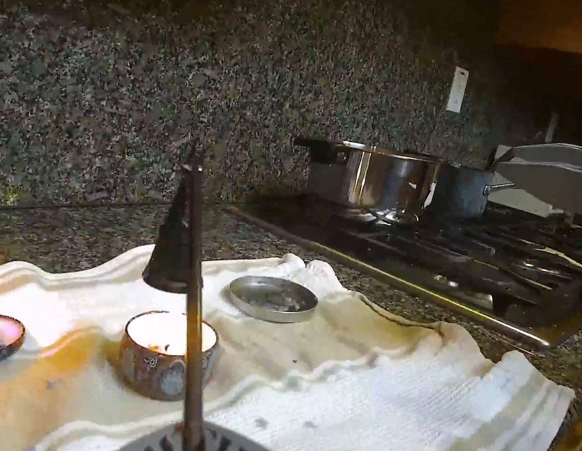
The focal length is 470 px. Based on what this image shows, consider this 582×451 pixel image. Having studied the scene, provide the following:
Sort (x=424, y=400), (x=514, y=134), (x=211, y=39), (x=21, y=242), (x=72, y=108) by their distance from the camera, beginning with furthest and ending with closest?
(x=514, y=134) > (x=211, y=39) > (x=72, y=108) > (x=21, y=242) > (x=424, y=400)

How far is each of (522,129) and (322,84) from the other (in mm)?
1027

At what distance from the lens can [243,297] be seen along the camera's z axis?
423 millimetres

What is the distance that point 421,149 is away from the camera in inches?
49.72

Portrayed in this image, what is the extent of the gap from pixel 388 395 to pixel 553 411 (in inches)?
5.06

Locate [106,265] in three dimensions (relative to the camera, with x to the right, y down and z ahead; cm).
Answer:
(-17.3, 3.5, 42.7)

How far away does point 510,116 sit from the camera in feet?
5.16

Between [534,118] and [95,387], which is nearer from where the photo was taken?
[95,387]

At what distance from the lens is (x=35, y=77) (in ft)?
1.86

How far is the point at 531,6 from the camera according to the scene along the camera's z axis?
1.28m

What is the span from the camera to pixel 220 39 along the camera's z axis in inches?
29.70

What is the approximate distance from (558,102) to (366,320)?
70.36 inches

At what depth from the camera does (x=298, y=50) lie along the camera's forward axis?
0.88 metres

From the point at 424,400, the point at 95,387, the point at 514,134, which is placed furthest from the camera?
the point at 514,134

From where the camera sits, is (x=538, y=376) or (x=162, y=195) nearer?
(x=538, y=376)

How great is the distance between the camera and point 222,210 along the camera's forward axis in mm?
787

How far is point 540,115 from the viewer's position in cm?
175.1

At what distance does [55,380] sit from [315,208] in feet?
1.78

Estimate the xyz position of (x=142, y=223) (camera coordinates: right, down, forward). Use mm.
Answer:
(-201, -9, 635)

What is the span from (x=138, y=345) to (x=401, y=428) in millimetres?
167

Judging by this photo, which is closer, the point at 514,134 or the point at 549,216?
the point at 549,216

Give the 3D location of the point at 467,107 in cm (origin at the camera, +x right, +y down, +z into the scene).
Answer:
(48.5, -32.3, 136.1)

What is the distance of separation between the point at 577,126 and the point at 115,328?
2.28 metres
